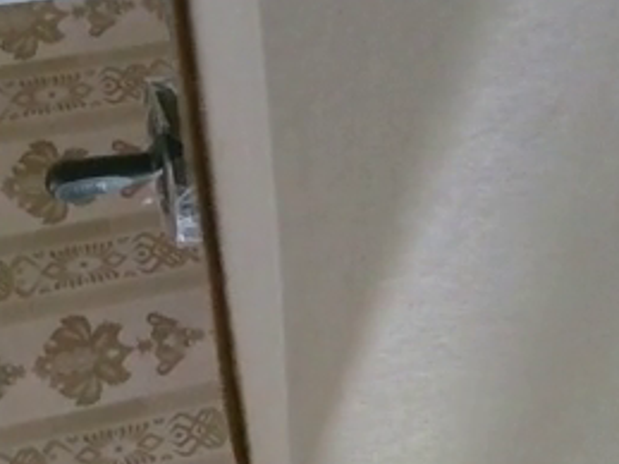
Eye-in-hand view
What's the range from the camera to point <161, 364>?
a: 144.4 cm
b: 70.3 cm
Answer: b
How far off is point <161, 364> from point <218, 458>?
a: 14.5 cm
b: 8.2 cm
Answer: b
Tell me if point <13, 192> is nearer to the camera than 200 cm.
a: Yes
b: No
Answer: a
